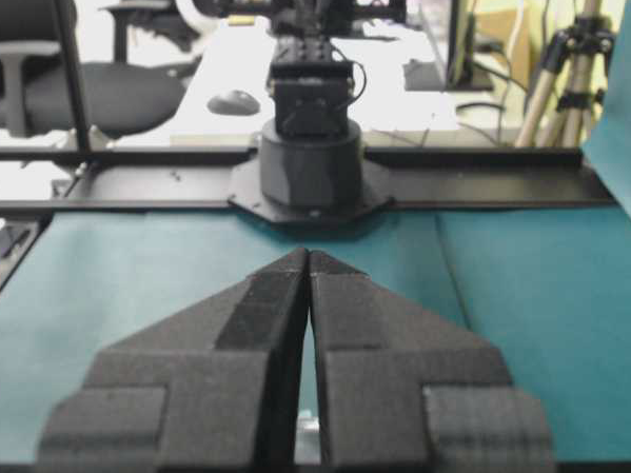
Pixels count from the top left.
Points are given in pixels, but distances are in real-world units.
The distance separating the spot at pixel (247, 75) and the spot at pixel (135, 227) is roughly 67.6 centimetres.
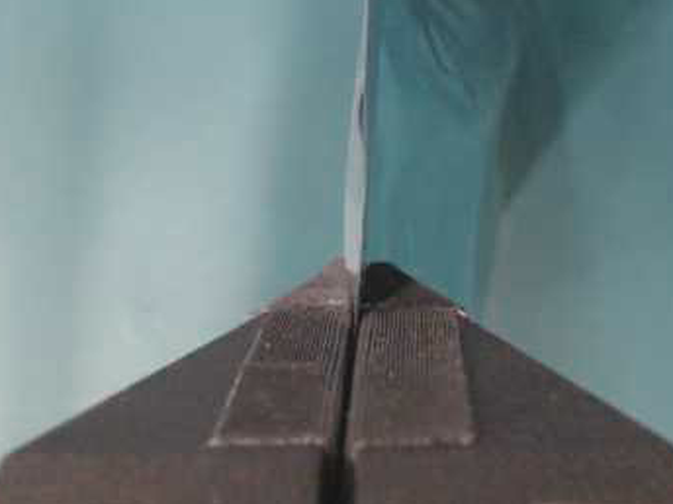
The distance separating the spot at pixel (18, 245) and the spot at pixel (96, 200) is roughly 2.5 centimetres.
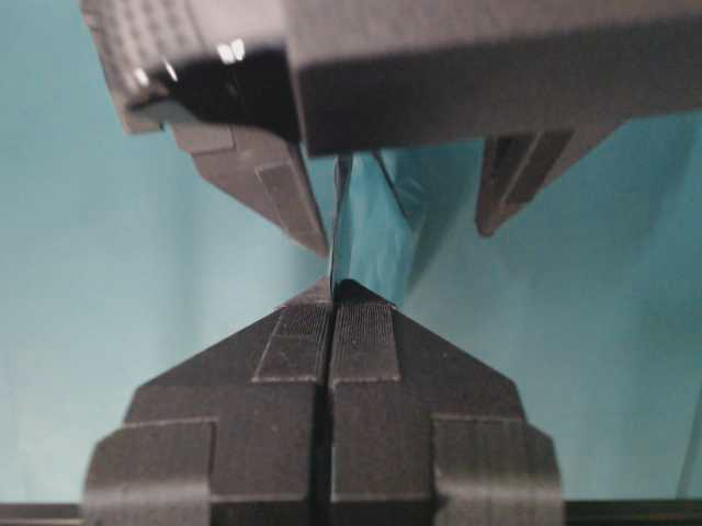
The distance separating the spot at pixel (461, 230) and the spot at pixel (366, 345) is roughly 20.3 centimetres.
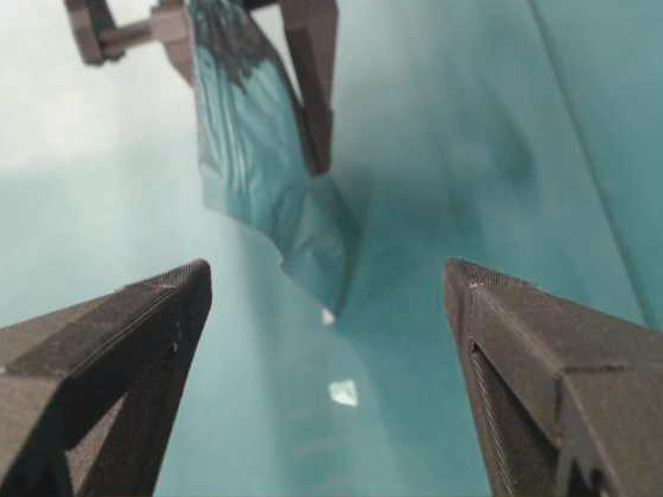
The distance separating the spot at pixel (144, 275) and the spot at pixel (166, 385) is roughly 27.4 centimetres.
